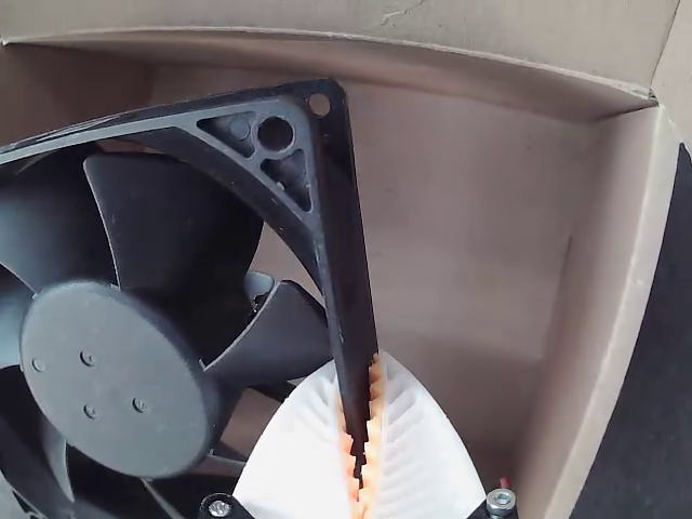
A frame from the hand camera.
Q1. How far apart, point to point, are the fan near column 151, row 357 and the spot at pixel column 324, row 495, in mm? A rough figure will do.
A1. 47

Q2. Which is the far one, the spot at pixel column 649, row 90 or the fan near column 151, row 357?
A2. fan near column 151, row 357

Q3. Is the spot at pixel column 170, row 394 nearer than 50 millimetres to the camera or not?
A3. No.

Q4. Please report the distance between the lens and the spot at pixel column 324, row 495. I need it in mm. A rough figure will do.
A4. 103

